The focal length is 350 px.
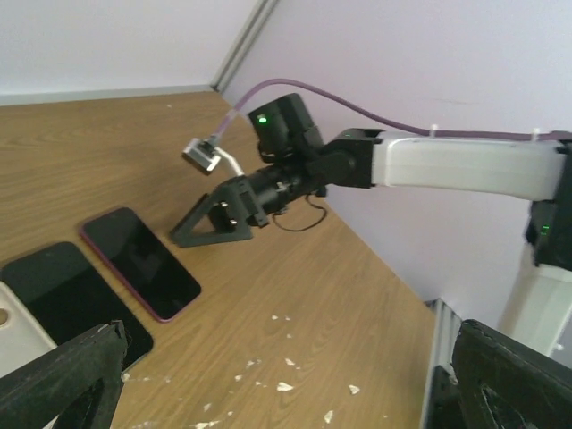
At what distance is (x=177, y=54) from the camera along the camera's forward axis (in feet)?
2.173

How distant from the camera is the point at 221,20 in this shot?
2.250 feet

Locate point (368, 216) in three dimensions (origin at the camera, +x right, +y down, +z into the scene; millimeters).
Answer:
(193, -3, 807)

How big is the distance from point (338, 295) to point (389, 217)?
27.4cm

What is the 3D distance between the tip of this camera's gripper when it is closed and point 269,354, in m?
0.371

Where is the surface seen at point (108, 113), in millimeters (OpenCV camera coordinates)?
(-273, -161, 539)

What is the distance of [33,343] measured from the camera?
0.974 feet

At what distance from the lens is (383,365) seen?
21.76 inches

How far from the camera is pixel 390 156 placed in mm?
381

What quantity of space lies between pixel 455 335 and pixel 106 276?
690mm

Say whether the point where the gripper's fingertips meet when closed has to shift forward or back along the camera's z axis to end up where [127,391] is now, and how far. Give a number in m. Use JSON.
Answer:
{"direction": "forward", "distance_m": 0.224}

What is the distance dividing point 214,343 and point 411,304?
0.471 metres

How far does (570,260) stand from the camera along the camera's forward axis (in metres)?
0.341

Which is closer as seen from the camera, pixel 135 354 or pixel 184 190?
pixel 135 354

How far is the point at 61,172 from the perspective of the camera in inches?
16.68

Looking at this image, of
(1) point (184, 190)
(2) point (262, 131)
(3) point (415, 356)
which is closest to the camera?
(2) point (262, 131)

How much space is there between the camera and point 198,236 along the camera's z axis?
37.2 centimetres

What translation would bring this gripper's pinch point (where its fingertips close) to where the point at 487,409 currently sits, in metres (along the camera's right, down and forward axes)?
(0.046, 0.010, -0.015)

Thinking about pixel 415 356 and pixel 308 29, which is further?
pixel 308 29

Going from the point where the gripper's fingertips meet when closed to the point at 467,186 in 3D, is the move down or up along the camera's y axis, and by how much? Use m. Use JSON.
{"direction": "up", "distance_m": 0.068}

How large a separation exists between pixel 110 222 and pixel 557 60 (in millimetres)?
726

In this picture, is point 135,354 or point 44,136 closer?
point 135,354

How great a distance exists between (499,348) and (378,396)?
19.51 inches

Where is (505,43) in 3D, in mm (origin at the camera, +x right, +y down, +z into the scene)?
(378, -300, 594)

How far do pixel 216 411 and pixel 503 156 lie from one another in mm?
385

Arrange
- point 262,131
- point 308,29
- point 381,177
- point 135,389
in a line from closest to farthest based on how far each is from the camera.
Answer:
1. point 135,389
2. point 381,177
3. point 262,131
4. point 308,29

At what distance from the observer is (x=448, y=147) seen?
36.0 cm
